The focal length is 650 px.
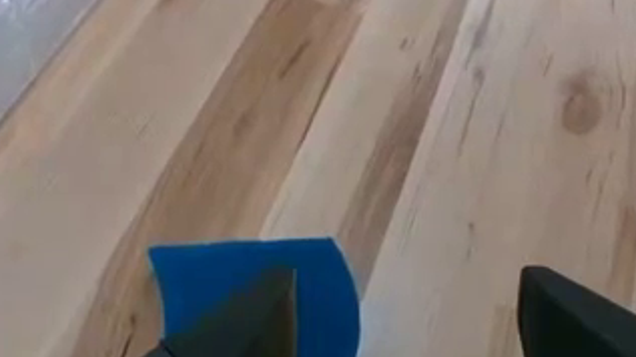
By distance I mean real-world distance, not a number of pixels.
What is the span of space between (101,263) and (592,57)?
25.3 cm

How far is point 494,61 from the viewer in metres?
0.31

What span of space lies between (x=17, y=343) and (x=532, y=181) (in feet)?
0.68

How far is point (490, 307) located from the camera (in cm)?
24.3

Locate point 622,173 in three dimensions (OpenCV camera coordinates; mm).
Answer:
(138, -2, 284)

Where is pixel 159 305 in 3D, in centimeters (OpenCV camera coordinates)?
(-5.5, 4.5, 23.2)

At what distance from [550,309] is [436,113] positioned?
20.7cm

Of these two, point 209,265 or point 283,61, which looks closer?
point 209,265

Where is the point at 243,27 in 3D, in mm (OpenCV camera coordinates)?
(-34, -70, 306)

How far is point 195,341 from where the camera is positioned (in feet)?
0.25

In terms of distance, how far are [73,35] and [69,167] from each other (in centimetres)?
7.0

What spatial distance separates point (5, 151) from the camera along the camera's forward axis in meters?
0.26

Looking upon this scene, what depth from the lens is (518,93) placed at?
0.994ft

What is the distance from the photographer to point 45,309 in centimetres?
22.8

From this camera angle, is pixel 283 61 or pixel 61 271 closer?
pixel 61 271

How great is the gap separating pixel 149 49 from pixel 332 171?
0.328 feet

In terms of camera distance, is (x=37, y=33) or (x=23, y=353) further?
(x=37, y=33)

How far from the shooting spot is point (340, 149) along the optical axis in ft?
0.90

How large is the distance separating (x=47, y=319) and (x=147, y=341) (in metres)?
0.04

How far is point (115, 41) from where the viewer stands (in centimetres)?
29.4

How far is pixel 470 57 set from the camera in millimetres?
312
